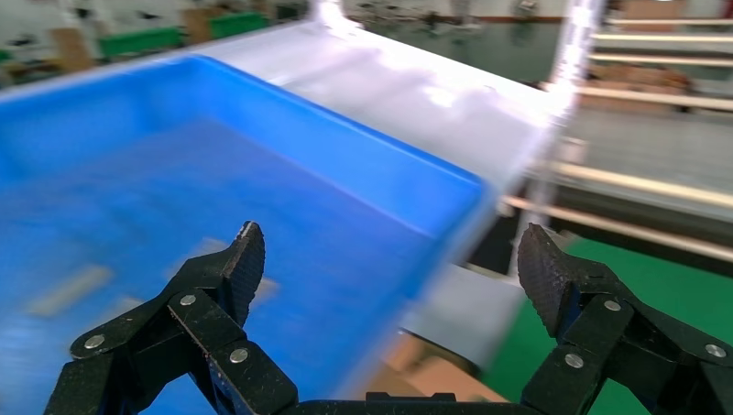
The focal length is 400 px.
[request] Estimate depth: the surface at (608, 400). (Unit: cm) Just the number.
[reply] 48.0
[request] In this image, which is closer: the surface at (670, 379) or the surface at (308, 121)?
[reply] surface at (670, 379)
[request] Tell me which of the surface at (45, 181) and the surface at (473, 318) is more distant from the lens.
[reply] surface at (473, 318)
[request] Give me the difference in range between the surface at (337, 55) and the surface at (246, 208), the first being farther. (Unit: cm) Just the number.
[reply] 32.8
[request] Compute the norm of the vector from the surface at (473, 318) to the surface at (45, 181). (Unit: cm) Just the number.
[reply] 55.3
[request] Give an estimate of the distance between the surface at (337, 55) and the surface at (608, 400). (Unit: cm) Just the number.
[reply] 64.8
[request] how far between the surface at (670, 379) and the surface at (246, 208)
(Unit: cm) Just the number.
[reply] 33.0
